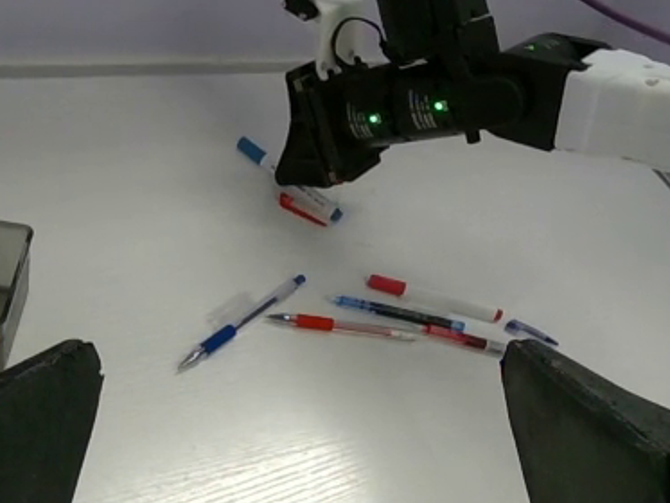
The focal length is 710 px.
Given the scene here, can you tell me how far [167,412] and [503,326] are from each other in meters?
0.30

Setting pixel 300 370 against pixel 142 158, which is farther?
pixel 142 158

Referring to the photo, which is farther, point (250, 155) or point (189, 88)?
point (189, 88)

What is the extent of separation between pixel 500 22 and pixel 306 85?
1.516 ft

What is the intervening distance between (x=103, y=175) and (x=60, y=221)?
6.3 cm

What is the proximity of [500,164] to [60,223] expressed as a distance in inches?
18.21

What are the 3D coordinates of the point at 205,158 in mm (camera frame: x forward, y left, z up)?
(638, 117, 83)

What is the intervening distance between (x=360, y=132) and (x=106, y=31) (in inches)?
12.01

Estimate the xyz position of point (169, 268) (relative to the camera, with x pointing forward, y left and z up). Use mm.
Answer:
(545, 129, -13)

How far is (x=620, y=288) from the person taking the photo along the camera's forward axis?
0.70 metres

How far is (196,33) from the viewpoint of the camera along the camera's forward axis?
730 millimetres

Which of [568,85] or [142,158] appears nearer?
[568,85]

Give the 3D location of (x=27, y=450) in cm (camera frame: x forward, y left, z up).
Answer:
(11.5, 5.1, -3.3)

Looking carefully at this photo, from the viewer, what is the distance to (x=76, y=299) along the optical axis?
1.649ft

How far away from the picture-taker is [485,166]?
0.76 meters

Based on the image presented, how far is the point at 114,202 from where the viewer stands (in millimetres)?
572

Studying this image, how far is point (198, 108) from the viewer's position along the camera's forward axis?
2.231 feet

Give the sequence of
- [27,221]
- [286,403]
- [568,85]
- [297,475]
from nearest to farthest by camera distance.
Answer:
[568,85] → [297,475] → [286,403] → [27,221]

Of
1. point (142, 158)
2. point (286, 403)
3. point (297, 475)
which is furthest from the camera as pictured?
point (142, 158)

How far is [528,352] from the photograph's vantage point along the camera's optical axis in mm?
137

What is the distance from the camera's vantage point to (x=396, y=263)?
625 millimetres

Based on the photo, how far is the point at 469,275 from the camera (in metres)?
0.65

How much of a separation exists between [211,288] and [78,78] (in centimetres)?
26.5
